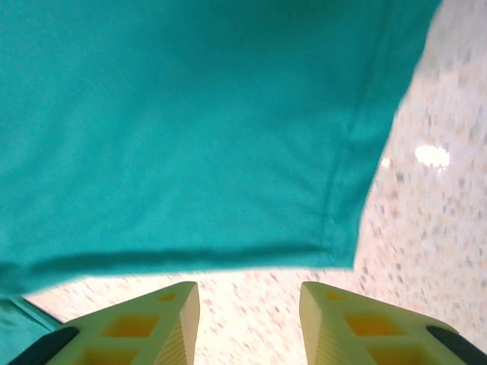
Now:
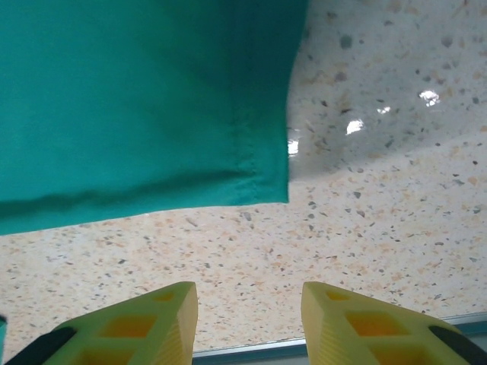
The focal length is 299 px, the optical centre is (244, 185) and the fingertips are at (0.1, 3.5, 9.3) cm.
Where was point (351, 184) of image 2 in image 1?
[394, 258]
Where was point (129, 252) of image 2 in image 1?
[217, 295]
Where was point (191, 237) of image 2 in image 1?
[270, 287]
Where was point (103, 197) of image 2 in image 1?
[215, 255]
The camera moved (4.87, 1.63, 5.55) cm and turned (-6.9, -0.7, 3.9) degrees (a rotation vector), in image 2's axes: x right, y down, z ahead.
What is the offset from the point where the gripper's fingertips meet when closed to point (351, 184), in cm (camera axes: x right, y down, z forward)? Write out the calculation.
In image 1: (394, 258)
Lens distortion: small
Corrected for the turn = (394, 258) rotated by (6.9, 0.7, -3.9) degrees = (399, 211)
Disparity in x = 399 - 351 = 48 px
Pixels from centre = 399 - 244 = 155 px
Depth = (focal length * move right - pixels from centre * move ahead) / disparity = (299 * 4.87 - 155 * 5.55) / 48 = (1456.13 - 860.25) / 48 = 595.88 / 48 = 12.4 cm
Right of the camera = (x - centre x) * depth / focal length = (351 - 244) * 12.4 / 299 = 4.4 cm
Down from the camera = (y - centre y) * depth / focal length = (184 - 185) * 12.4 / 299 = 0.0 cm
Offset = (right, down, depth) - fingertips = (4.4, 0.0, 12.4) - (0.1, 3.5, 9.3) = (4.3, -3.5, 3.1) cm
Would the fingertips close on that exact spot? no
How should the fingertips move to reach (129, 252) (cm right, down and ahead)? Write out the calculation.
In image 1: (217, 295)
Lens distortion: small
Corrected for the turn = (217, 295) rotated by (6.9, 0.7, -3.9) degrees = (228, 257)
Disparity in x = 228 - 129 = 99 px
Pixels from centre = 228 - 244 = -16 px
Depth = (focal length * move right - pixels from centre * move ahead) / disparity = (299 * 4.87 - (-16) * 5.55) / 99 = (1456.13 - (-88.8)) / 99 = 1544.93 / 99 = 15.6 cm
Right of the camera = (x - centre x) * depth / focal length = (129 - 244) * 15.6 / 299 = -6.0 cm
Down from the camera = (y - centre y) * depth / focal length = (252 - 185) * 15.6 / 299 = 3.5 cm
Offset = (right, down, depth) - fingertips = (-6.0, 3.5, 15.6) - (0.1, 3.5, 9.3) = (-6.1, 0.0, 6.3) cm
Would the fingertips close on that exact spot? no
